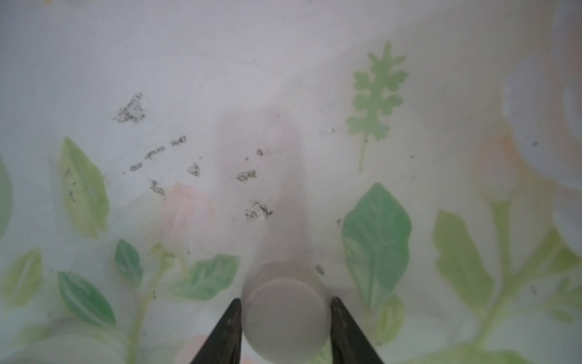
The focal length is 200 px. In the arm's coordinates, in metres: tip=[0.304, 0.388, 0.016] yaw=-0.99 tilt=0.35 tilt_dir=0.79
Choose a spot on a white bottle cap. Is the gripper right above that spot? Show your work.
White bottle cap: at (284, 318)
Going straight down, the gripper lands at: (287, 306)
Error right in the picture ≈ -0.001 m
Error up in the picture ≈ 0.003 m
Picture right, in the arm's axes = (cos(yaw), sin(yaw)) = (cos(-0.99), sin(-0.99)) = (0.549, -0.836)
Picture up, in the arm's axes = (-sin(yaw), cos(yaw)) = (0.836, 0.549)
Move = error right * picture right + error up * picture up = -0.001 * (0.549, -0.836) + 0.003 * (0.836, 0.549) = (0.002, 0.002) m
Goal = tip + move = (0.304, 0.388) + (0.002, 0.002) = (0.306, 0.390) m
Length of the move = sqrt(0.002^2 + 0.002^2) = 0.003 m
Lined up (within 0.02 m)? 0.003 < 0.02, so yes
